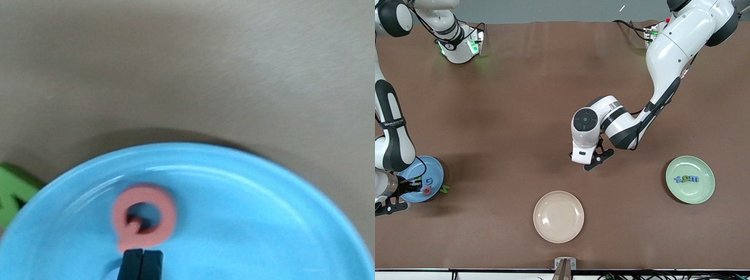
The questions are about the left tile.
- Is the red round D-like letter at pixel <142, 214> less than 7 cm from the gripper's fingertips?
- yep
